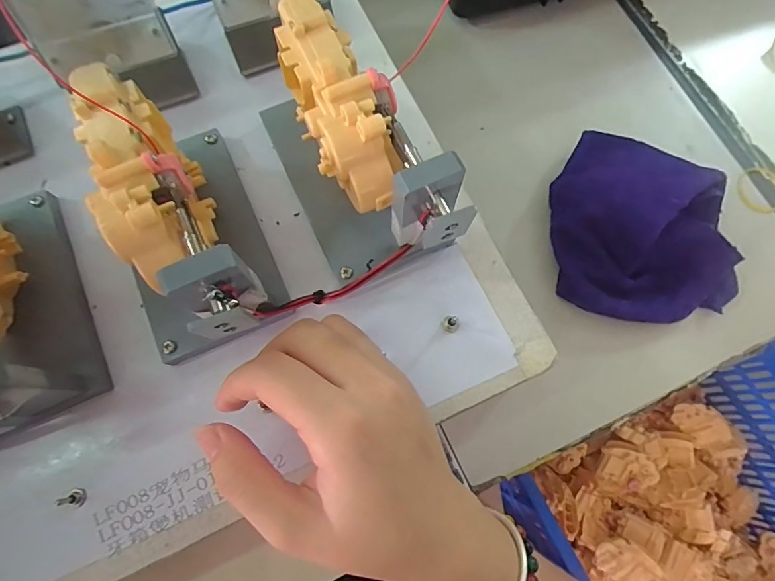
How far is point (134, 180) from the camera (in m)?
0.18
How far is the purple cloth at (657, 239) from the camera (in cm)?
30.8
